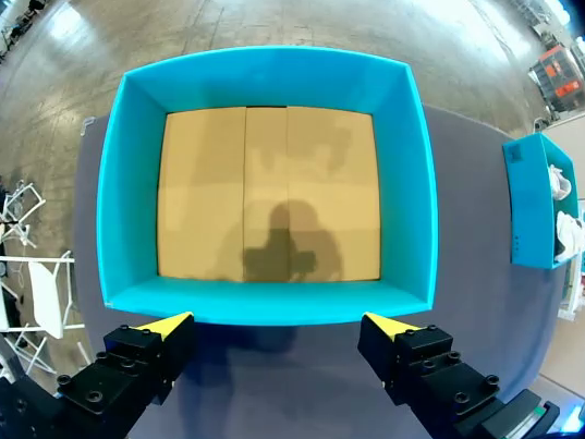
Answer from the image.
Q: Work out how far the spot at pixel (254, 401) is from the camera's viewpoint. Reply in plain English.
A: 32.4 cm or so.
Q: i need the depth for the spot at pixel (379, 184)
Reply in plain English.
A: Approximately 35.0 cm.
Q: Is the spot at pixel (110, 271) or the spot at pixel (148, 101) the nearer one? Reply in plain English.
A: The nearer one is the spot at pixel (110, 271).
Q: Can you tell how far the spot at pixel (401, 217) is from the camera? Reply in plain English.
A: It's 28.3 cm away.
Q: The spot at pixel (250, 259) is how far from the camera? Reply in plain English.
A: Depth: 33.3 cm.
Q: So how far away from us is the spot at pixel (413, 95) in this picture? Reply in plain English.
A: Close to 21.9 cm.
